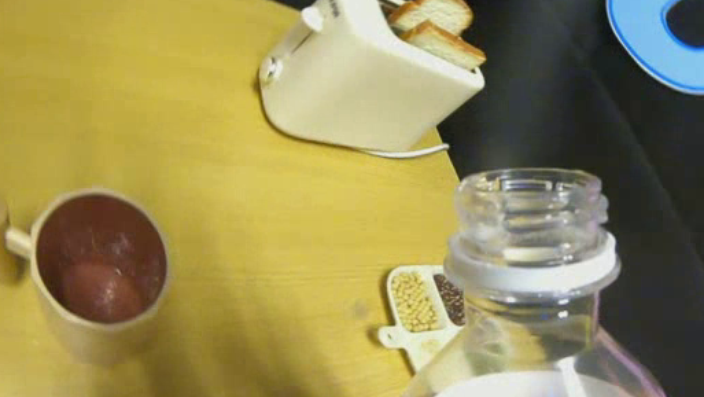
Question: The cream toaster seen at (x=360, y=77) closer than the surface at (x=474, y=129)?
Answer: yes

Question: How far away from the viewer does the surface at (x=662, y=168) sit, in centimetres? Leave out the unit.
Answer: 49.2

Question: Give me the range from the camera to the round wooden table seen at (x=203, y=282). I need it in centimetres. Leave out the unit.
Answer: 32.7

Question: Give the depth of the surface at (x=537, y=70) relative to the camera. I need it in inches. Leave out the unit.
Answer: 25.0

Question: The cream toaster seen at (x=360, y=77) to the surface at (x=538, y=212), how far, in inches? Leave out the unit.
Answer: 14.1

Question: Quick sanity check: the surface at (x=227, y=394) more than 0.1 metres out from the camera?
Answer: yes

